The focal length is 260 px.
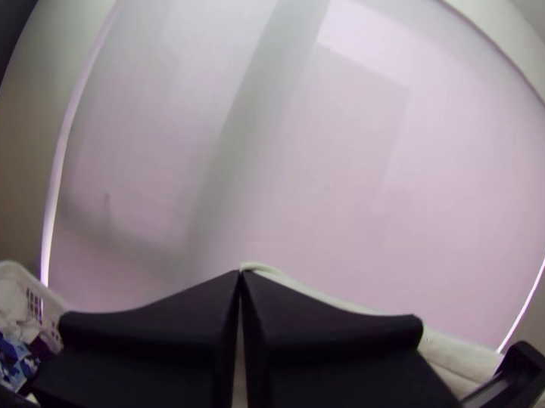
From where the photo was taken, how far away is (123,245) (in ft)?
2.115

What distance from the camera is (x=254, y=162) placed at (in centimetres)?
61.7

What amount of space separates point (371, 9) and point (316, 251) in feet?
2.311

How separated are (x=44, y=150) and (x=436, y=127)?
119.2cm

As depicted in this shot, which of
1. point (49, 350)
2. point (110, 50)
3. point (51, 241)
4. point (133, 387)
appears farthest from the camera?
point (51, 241)

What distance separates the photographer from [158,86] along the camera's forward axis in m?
0.587

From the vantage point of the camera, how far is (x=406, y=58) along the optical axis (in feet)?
1.887

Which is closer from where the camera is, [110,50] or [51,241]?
[110,50]

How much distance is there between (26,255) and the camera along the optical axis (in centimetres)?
64.4

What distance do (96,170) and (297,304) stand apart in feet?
2.489

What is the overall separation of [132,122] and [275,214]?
0.451m

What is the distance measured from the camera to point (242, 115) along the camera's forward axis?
0.601 metres

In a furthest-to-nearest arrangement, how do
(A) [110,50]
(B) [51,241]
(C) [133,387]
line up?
(B) [51,241]
(A) [110,50]
(C) [133,387]

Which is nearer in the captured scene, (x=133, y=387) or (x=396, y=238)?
(x=133, y=387)

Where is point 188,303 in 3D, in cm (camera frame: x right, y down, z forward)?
(-2.1, 2.5, 5.9)

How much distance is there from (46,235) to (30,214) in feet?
0.365

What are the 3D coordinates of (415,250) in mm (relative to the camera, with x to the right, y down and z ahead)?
(402, 124, 639)

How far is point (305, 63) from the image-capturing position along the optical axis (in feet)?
1.914

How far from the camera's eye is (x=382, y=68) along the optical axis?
58.1 cm

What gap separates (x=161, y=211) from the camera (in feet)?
2.073

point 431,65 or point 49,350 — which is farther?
point 431,65

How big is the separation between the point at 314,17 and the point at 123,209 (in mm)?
745

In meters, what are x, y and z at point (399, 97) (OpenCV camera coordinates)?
(0.341, -0.279, 0.590)
